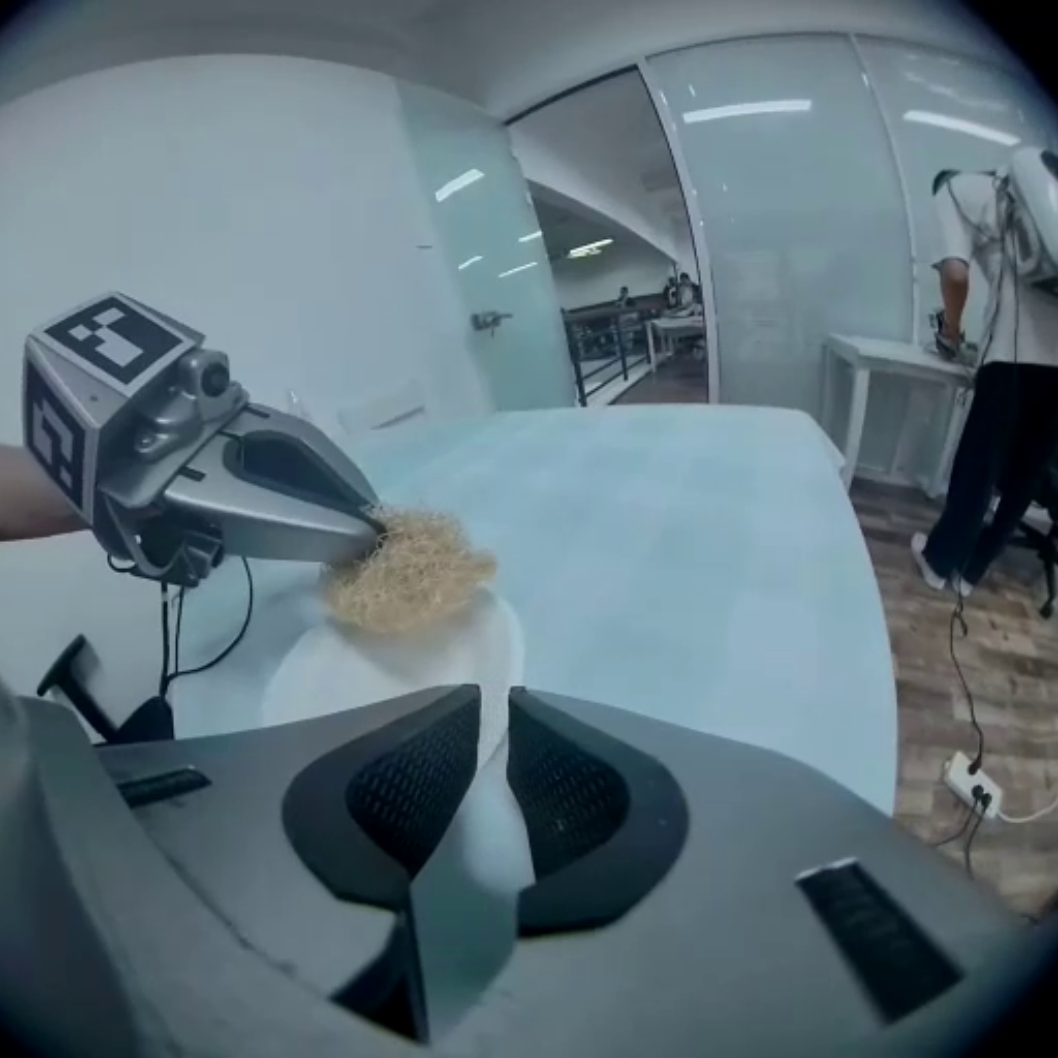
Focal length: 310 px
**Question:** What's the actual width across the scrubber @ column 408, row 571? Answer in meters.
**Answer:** 0.066 meters

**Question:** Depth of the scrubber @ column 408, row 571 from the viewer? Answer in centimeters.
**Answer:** 13.5 centimeters

